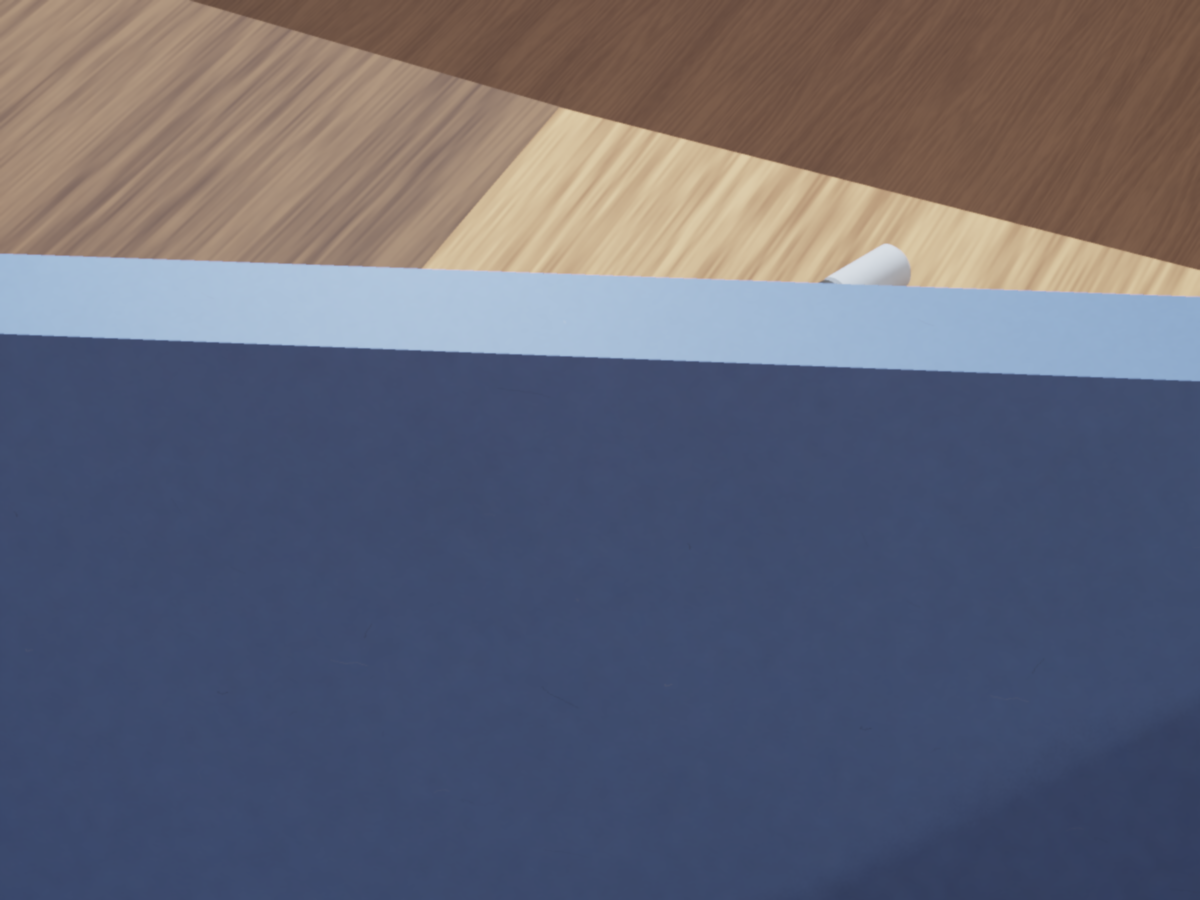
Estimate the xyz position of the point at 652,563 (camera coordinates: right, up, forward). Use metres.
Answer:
(0.005, -0.012, 0.278)

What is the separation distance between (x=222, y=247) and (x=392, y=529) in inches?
8.02

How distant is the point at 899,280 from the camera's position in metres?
0.447

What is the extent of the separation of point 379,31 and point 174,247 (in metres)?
1.200

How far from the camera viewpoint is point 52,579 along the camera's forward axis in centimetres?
29.0

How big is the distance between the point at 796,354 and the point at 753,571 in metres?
0.029

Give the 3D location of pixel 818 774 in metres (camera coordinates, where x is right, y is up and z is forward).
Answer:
(0.024, -0.036, 0.297)

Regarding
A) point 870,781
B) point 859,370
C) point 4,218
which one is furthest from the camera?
point 4,218

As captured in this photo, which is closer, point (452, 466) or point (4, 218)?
point (452, 466)

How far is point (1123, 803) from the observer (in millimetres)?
295

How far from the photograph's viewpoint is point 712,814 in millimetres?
304

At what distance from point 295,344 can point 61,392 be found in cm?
2.6

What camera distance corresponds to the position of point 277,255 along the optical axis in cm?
47.0

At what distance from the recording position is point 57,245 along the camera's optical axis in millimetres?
475

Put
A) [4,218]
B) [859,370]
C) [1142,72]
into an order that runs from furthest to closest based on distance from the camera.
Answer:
[1142,72] > [4,218] > [859,370]

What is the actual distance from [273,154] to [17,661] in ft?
0.680

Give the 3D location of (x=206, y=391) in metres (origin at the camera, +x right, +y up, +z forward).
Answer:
(-0.040, 0.006, 0.268)

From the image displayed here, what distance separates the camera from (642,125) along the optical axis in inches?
61.57

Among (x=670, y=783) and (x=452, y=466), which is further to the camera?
(x=670, y=783)

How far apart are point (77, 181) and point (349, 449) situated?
23.4cm

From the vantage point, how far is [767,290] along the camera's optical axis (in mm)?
265

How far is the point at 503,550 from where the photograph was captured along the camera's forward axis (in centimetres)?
27.9

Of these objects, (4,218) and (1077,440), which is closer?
(1077,440)
